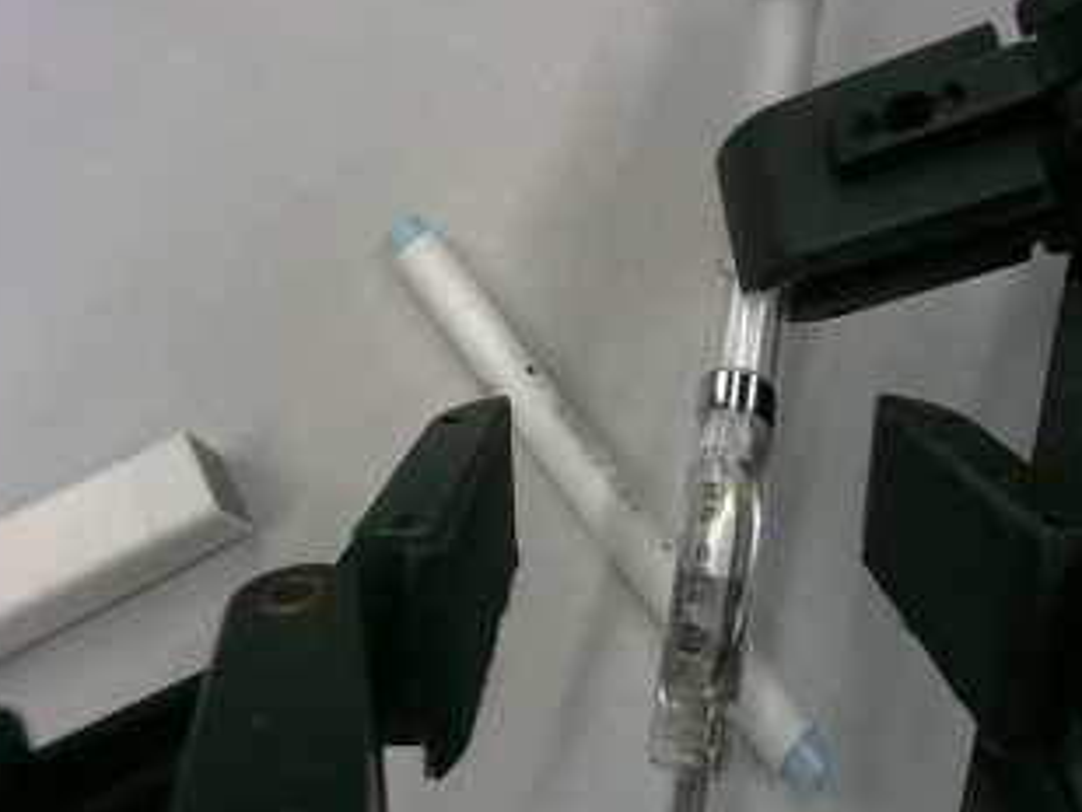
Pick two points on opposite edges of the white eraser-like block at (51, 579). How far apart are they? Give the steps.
Actual span ≈ 2.4 cm
Endpoints: (17, 513), (73, 622)
Span in pixels = sqrt((73 - 17)^2 + (622 - 513)^2) = 123 px
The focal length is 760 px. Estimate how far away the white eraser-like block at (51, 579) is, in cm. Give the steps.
Distance = focal length * actual span / span in pixels = 760 * 2.4 / 123 = 14.8 cm
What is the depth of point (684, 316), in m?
0.183
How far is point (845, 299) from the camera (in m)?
0.117
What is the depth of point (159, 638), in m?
0.152
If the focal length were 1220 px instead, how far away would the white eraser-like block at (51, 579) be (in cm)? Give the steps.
Distance = focal length * actual span / span in pixels = 1220 * 2.4 / 123 = 23.8 cm
